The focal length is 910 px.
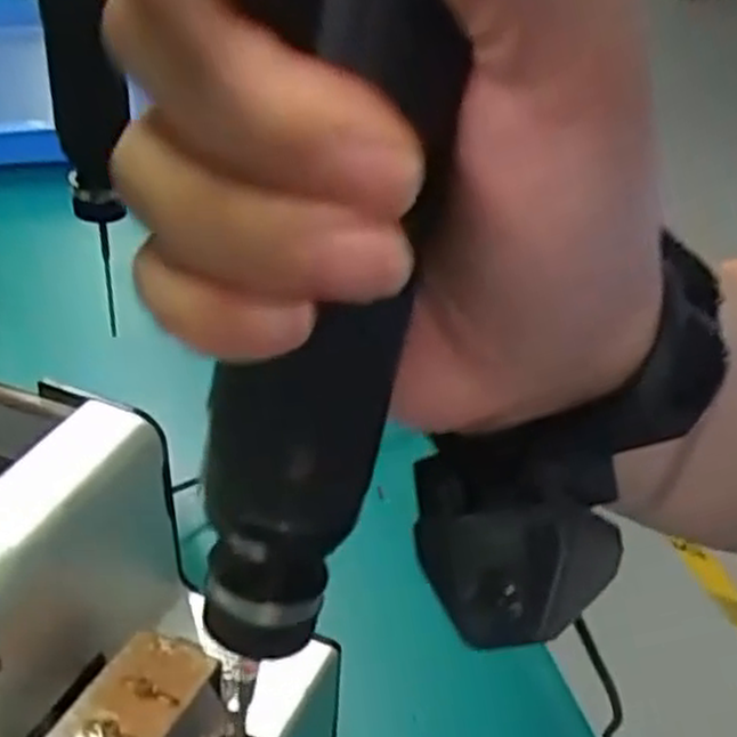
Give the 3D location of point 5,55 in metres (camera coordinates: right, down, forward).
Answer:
(-0.397, -0.336, 1.051)

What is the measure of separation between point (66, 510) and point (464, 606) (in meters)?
0.103

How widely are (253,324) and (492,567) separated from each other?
0.070 meters

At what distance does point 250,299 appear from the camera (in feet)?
0.463

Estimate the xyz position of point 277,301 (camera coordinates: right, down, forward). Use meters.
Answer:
(-0.014, -0.010, 0.140)

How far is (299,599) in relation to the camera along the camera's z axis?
17.8cm

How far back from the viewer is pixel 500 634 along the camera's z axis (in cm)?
17.3

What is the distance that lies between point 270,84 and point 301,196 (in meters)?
0.015

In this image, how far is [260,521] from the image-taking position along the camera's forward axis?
0.165m

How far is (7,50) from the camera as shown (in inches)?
41.33

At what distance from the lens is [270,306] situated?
0.462 ft

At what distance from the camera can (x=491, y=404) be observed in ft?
0.603

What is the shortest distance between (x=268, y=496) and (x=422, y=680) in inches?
7.03

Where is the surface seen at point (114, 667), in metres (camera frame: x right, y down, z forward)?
(-0.066, 0.078, 0.228)

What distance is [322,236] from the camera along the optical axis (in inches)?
5.29

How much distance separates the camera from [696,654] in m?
0.684
